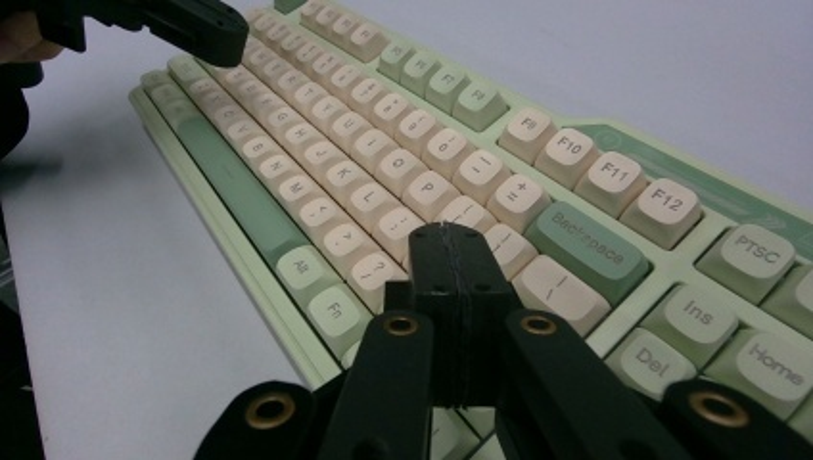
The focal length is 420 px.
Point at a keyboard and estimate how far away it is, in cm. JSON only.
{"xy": [348, 140], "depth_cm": 18.8}
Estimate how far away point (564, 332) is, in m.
0.065
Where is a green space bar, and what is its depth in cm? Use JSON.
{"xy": [273, 230], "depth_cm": 16.5}
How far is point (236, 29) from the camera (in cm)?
18.8
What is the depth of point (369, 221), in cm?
15.9
